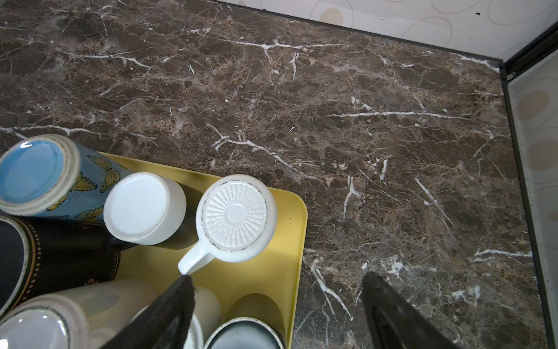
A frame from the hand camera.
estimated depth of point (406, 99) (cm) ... 38
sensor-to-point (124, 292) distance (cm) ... 23
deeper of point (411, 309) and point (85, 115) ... point (85, 115)
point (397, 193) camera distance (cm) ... 32
